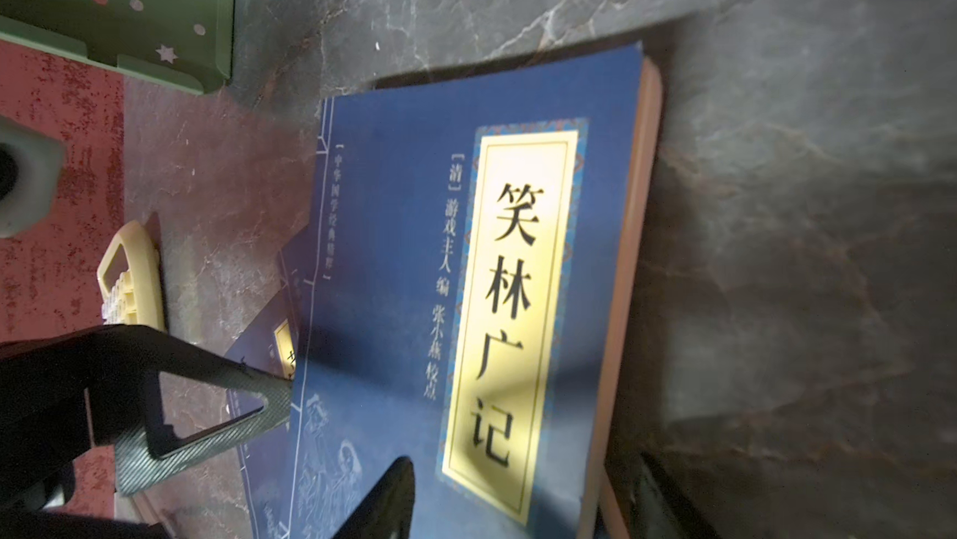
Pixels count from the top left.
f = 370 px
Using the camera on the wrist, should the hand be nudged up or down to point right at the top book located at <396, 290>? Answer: Go up to aim at the top book located at <396, 290>.
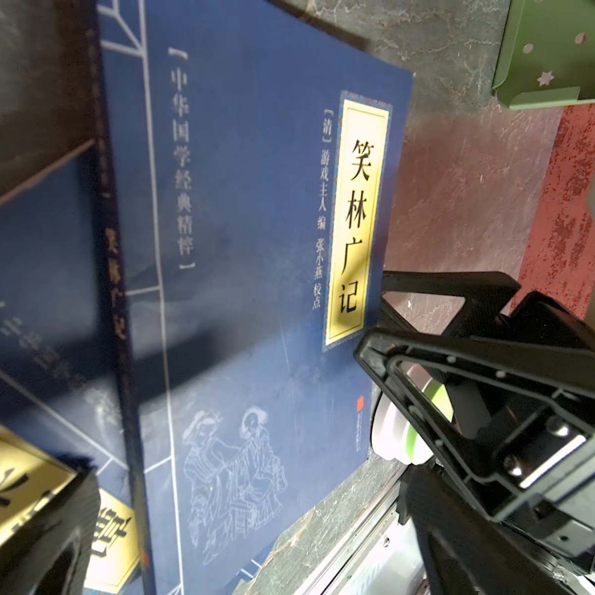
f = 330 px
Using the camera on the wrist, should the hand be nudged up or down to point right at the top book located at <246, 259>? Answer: Go up to aim at the top book located at <246, 259>.
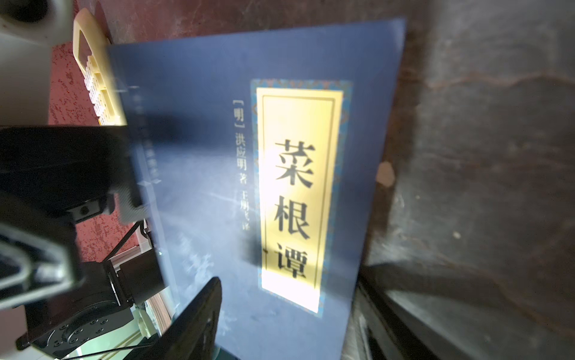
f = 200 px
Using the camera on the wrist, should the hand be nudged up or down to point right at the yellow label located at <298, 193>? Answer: Go up to aim at the yellow label located at <298, 193>.
